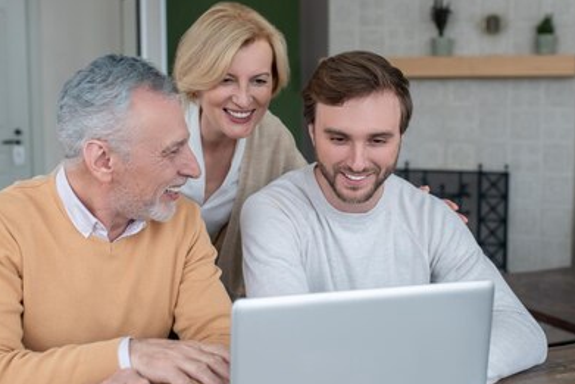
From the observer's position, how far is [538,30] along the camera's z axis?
5625 mm

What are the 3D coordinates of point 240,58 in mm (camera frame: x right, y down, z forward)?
(-100, -284, 1906)

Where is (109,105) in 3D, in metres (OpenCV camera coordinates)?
(-0.30, -0.15, 1.53)

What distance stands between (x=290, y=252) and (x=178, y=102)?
35 centimetres

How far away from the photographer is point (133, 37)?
213 inches

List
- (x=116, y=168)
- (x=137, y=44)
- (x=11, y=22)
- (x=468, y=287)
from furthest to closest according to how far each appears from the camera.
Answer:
1. (x=11, y=22)
2. (x=137, y=44)
3. (x=116, y=168)
4. (x=468, y=287)

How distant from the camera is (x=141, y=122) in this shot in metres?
1.53

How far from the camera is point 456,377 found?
119 centimetres

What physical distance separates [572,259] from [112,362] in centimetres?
514

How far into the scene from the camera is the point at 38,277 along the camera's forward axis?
4.93ft

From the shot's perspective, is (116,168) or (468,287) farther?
(116,168)

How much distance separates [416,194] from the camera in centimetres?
185

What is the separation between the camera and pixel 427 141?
6066mm

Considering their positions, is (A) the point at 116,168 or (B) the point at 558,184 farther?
(B) the point at 558,184

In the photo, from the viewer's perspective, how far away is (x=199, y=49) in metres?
1.91

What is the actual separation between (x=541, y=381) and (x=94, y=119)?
0.90 metres

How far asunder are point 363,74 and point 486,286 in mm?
635

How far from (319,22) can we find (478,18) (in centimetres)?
142

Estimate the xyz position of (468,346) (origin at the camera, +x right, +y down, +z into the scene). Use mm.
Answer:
(242, 206, 1182)

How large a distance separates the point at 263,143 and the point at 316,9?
4883 millimetres

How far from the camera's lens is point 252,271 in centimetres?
168

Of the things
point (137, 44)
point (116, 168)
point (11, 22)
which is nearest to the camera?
point (116, 168)

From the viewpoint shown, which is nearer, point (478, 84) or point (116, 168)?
point (116, 168)
